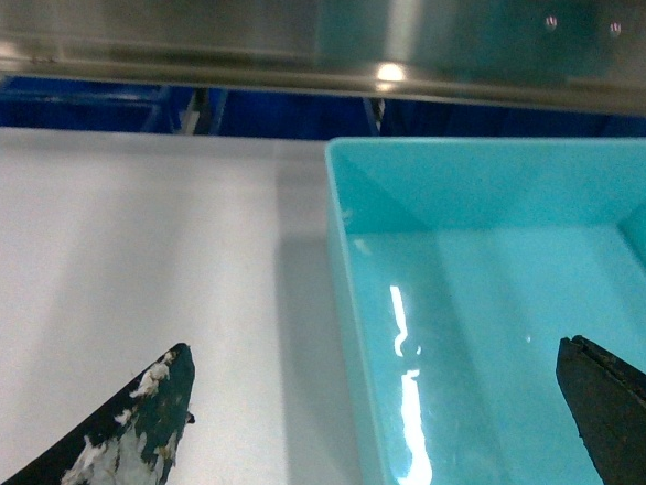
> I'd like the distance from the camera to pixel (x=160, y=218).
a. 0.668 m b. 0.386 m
b
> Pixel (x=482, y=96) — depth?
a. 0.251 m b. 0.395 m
b
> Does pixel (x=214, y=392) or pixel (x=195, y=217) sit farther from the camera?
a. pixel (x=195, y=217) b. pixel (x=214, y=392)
a
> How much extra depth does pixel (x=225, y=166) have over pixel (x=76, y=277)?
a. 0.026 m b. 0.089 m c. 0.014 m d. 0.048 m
b
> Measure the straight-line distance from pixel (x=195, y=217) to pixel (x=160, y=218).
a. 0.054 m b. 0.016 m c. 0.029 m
c
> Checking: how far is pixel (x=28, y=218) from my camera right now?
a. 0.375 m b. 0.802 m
a
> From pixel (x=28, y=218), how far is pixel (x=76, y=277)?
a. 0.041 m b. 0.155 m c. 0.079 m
c
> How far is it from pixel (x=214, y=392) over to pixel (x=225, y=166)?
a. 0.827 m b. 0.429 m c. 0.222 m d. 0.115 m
c
